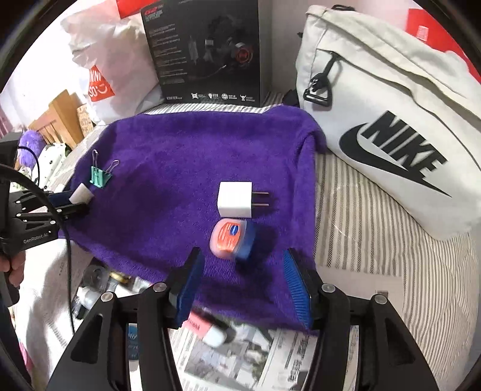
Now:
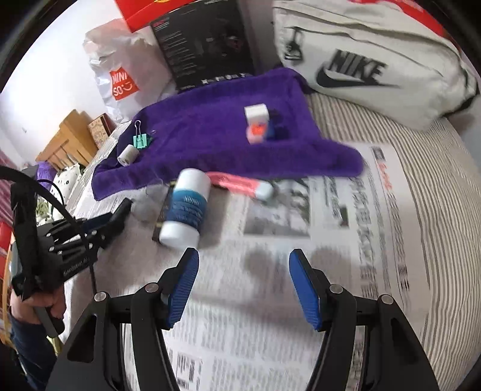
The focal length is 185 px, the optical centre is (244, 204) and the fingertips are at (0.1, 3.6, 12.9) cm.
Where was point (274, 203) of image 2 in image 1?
[224, 351]
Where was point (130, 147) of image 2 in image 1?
[83, 187]
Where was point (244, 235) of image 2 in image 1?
[185, 372]
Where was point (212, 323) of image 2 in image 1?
out of view
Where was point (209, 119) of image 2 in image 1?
[176, 171]
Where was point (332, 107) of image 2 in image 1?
[348, 188]
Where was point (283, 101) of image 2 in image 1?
[285, 166]
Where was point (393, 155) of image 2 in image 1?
[399, 299]
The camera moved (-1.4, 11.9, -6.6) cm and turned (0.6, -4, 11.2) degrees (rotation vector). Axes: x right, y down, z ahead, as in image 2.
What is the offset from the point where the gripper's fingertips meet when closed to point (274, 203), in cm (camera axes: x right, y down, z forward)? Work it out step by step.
In image 1: (224, 351)
Lens distortion: too large to triangulate
Depth by eye ~ 17.7 cm
Right of the camera = (x - centre x) * depth / focal length = (274 - 244) * 17.7 / 185 = 2.9 cm
Down from the camera = (y - centre y) * depth / focal length = (203 - 204) * 17.7 / 185 = -0.1 cm
Offset = (right, down, depth) - fingertips = (2.9, -0.1, 17.7) - (0.1, 3.6, 12.9) = (2.8, -3.7, 4.8) cm
Between the fingers? no
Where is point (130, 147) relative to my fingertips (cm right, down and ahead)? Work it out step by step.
In image 1: (83, 187)
Lens distortion: too large to triangulate
Depth by eye ~ 26.0 cm
Right of the camera ~ -19.3 cm
Down from the camera ~ -9.6 cm
Offset = (right, down, depth) - fingertips = (-19.3, -9.6, 26.0) - (0.1, 3.6, 12.9) = (-19.4, -13.2, 13.1) cm
Between the fingers? no
